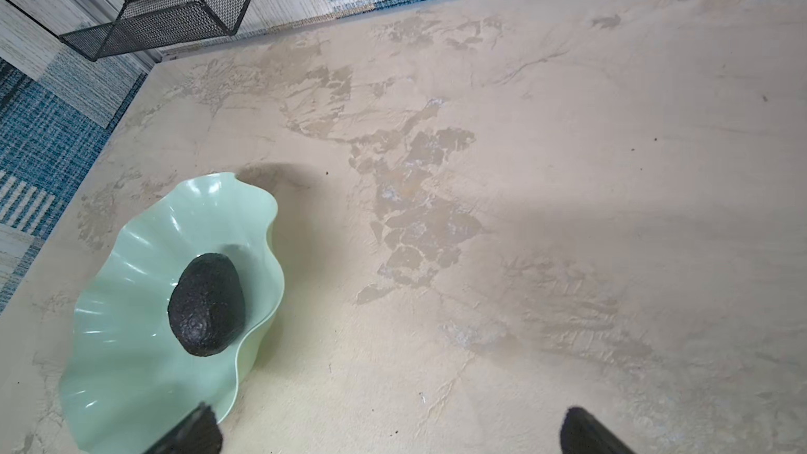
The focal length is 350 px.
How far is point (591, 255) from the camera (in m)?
0.240
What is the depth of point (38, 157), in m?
0.582
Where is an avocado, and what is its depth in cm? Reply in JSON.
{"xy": [205, 302], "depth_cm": 28.5}
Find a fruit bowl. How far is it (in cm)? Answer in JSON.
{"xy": [135, 382], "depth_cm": 31.2}
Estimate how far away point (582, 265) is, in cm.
24.0
